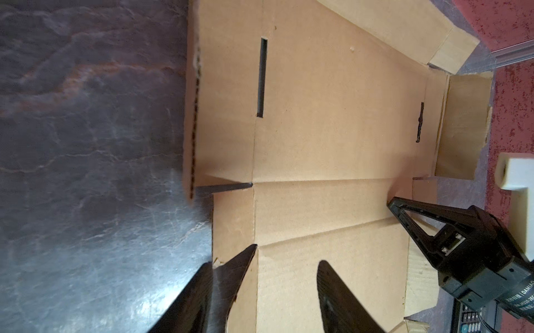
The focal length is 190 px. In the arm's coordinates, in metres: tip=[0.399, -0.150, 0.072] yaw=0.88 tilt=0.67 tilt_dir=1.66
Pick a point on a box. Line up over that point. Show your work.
Box: at (323, 115)
Where the gripper would land: (228, 237)
Error right in the picture ≈ 0.096 m
Error up in the picture ≈ 0.095 m
Picture right, in the arm's axes = (cos(yaw), sin(yaw)) = (cos(0.88), sin(0.88)) = (0.637, 0.771)
Picture up, in the arm's axes = (-sin(yaw), cos(yaw)) = (-0.771, 0.637)
Move = error right × picture right + error up × picture up = 0.096 × (0.637, 0.771) + 0.095 × (-0.771, 0.637) = (-0.012, 0.135) m
New position = tip + move = (0.399, -0.150) + (-0.012, 0.135) = (0.387, -0.015) m
Distance to move = √((-0.012)² + 0.135²) = 0.136 m
Lined up already (within 0.02 m)? 0.136 ≥ 0.02, so no
